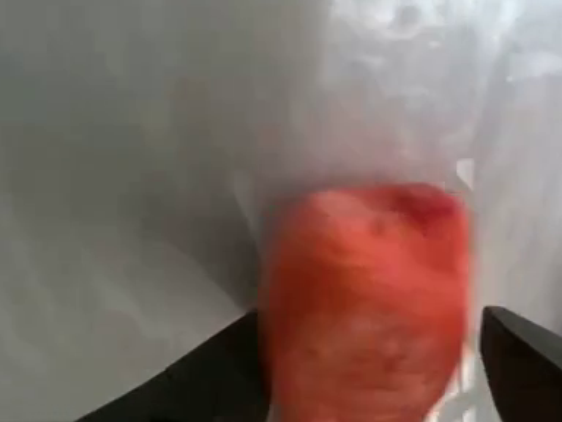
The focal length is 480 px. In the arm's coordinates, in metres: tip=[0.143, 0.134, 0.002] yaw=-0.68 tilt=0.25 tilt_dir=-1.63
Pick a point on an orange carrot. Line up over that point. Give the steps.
Orange carrot: pixel (363, 348)
Going straight down, the gripper lands at: (375, 329)
Error right in the image ≈ -0.008 m
Error up in the image ≈ 0.014 m (measured in the arm's xy plane; from this camera angle, the point appears below the landing spot)
Image right, in the arm's axes = (cos(yaw), sin(yaw)) = (cos(-0.68), sin(-0.68)) = (0.778, -0.629)
Image up, in the arm's axes = (-sin(yaw), cos(yaw)) = (0.629, 0.778)
Move = error right × image right + error up × image up = -0.008 × (0.778, -0.629) + 0.014 × (0.629, 0.778) = (0.003, 0.016) m
New position = tip + move = (0.143, 0.134) + (0.003, 0.016) = (0.146, 0.150) m
Distance to move = √(0.003² + 0.016²) = 0.016 m
Lined up before moving (within 0.02 m)? 0.016 < 0.02, so yes
